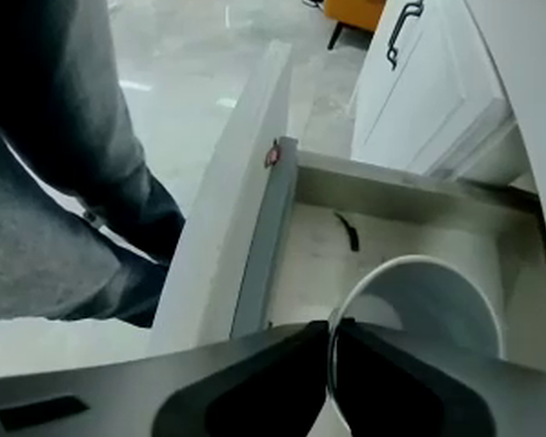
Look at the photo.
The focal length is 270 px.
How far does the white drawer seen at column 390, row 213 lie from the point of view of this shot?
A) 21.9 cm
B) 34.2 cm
A) 21.9 cm
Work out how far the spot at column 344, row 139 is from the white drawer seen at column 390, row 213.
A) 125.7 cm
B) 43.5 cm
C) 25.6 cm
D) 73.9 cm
D) 73.9 cm
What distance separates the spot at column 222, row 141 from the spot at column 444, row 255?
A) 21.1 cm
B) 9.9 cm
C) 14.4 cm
A) 21.1 cm
